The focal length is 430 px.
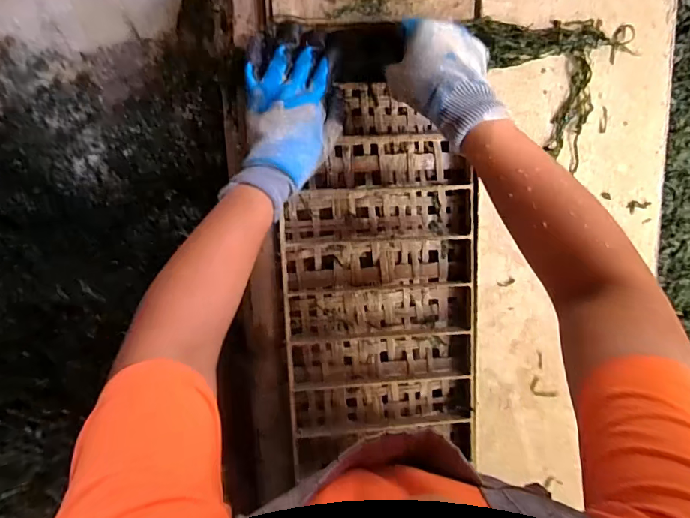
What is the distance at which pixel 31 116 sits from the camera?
2.148 ft

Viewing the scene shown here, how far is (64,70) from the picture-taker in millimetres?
678

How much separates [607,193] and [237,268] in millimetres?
448

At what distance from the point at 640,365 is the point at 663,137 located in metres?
0.40

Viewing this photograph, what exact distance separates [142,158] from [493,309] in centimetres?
51.1

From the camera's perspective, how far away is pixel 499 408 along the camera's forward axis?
1.786 ft

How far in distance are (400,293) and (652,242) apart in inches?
13.06

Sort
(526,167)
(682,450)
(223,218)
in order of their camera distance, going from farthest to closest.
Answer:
(223,218), (526,167), (682,450)

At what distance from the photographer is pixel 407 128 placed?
1.708ft

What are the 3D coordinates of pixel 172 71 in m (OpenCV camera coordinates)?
(-0.239, -0.261, 0.612)

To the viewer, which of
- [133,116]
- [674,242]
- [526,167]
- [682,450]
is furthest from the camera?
[133,116]

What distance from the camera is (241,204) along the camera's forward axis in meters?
0.41

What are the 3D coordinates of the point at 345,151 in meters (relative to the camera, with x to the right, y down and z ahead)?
(0.001, -0.129, 0.516)

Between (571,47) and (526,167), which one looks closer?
(526,167)

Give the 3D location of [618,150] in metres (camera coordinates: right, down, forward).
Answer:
(0.333, -0.131, 0.508)

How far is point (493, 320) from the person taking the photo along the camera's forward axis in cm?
52.7

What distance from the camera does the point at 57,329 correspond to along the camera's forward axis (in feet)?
1.63

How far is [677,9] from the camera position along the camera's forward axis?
0.49 meters

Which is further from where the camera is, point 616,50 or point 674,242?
point 674,242

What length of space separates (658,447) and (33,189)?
69.1 centimetres

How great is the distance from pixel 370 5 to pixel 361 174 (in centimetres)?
18.1

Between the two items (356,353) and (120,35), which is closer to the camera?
(356,353)

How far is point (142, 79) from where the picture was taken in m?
0.66
